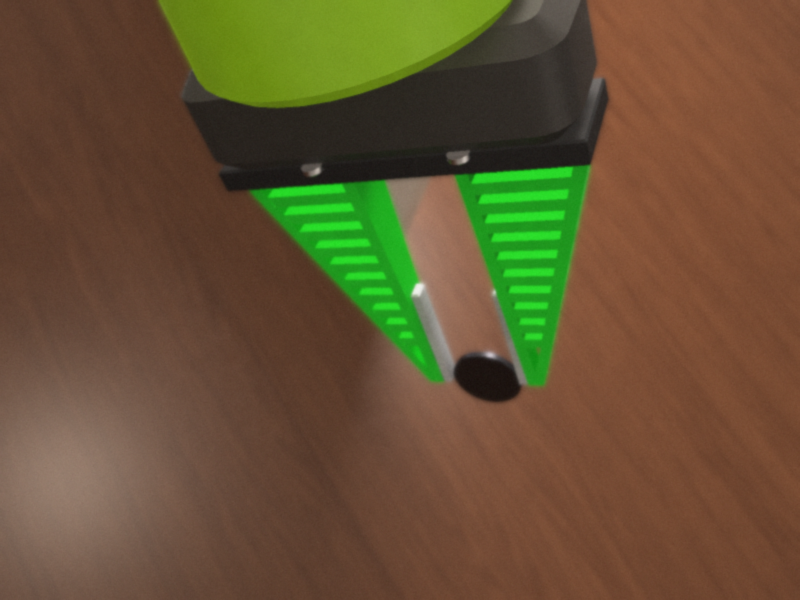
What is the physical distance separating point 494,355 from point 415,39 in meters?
0.109

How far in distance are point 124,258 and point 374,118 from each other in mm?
1086

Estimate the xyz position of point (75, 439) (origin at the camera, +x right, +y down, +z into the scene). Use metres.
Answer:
(-0.402, 0.173, 1.060)

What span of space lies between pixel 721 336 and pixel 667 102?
466 mm

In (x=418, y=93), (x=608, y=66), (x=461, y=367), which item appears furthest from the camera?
(x=608, y=66)

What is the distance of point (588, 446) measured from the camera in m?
1.203

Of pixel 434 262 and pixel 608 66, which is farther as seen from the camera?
pixel 608 66

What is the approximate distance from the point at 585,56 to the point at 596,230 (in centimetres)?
125.4

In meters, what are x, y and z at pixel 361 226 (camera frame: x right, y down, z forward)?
(-0.009, -0.018, 0.204)

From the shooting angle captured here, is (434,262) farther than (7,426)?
Yes

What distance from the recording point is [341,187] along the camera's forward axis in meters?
0.198

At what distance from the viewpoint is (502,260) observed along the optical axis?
197 mm

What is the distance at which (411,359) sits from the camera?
9.31 inches

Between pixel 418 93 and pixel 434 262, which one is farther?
pixel 434 262

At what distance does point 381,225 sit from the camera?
20.5 centimetres

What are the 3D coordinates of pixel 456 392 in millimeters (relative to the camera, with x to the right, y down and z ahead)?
(79, 130, 1198)

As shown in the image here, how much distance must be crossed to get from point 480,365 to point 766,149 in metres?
1.493

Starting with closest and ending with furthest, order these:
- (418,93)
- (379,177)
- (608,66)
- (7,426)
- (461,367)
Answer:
(418,93) < (379,177) < (461,367) < (7,426) < (608,66)

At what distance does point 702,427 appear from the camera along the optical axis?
1256mm

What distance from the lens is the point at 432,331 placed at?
0.226 metres

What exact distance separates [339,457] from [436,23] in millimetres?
1016

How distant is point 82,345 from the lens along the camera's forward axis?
1.116 m

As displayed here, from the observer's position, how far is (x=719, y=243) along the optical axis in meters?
1.424
